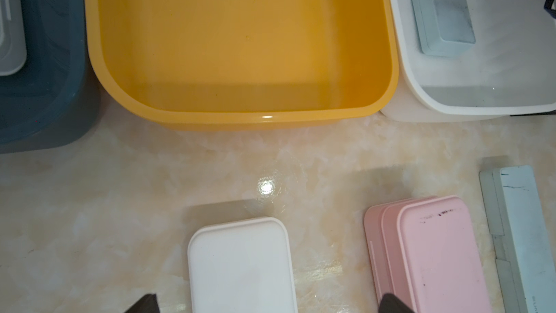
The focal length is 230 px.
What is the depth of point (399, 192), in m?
0.282
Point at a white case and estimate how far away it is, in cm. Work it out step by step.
Pixel: (244, 298)
Edges: (192, 312), (296, 301)
Size in the image = sqrt((296 - 192)**2 + (312 - 301)**2) = 105 px
True size ~ 8.8 cm
Depth = focal length * true size / size in the image = 230 * 8.8 / 105 = 19.3 cm
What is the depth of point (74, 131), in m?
0.176
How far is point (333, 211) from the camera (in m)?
0.257
